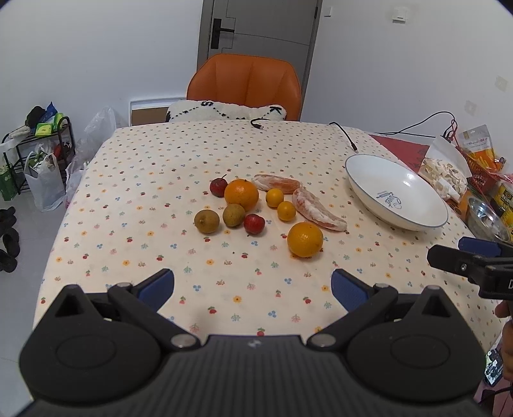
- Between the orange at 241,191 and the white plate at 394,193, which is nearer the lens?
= orange
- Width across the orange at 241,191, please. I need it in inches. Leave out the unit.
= 1.6
